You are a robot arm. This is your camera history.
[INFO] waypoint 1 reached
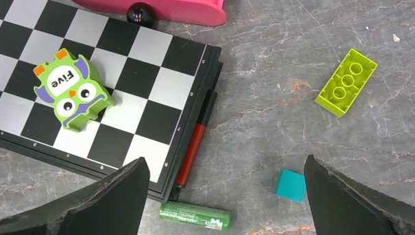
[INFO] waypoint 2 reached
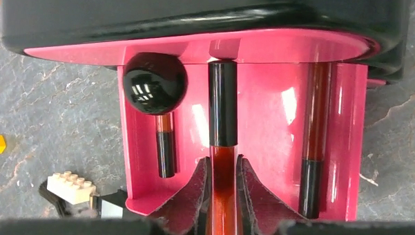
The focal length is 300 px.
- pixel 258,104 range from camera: 203 mm.
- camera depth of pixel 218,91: 130 mm.
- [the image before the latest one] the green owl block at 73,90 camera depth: 282 mm.
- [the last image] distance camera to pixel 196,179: 112 mm.
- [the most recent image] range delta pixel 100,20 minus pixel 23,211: -420 mm.
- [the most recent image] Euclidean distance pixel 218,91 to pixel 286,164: 92 mm.
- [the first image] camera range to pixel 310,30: 334 mm.
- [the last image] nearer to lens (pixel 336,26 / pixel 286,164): Pixel 336,26.
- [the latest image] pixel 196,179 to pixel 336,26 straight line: 70 mm.
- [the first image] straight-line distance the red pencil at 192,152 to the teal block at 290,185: 101 mm.
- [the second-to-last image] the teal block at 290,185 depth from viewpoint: 271 mm.
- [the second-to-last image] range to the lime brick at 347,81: 301 mm.
